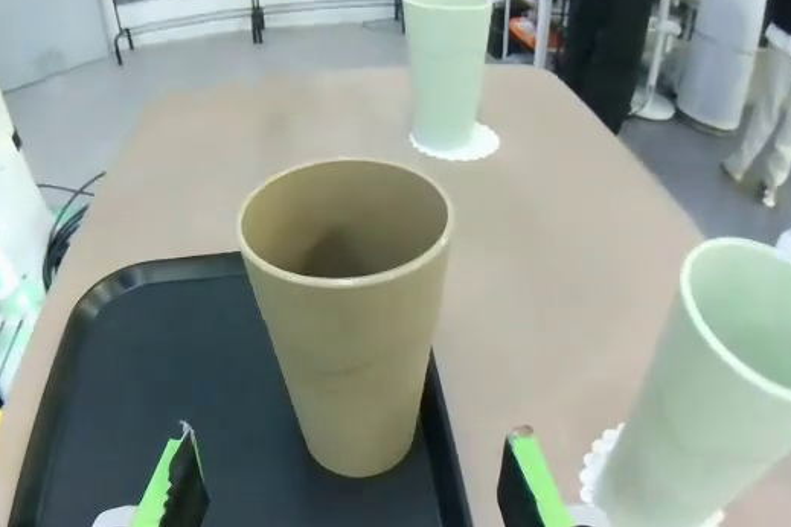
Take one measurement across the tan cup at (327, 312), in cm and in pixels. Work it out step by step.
Actual size ≈ 7.5 cm
Opposite edges: (256, 300), (435, 331)
Size in pixels = sqrt((435 - 256)^2 + (331 - 300)^2) = 182 px
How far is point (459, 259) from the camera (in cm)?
43.2
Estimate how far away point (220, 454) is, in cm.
31.1
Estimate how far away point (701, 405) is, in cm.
16.9
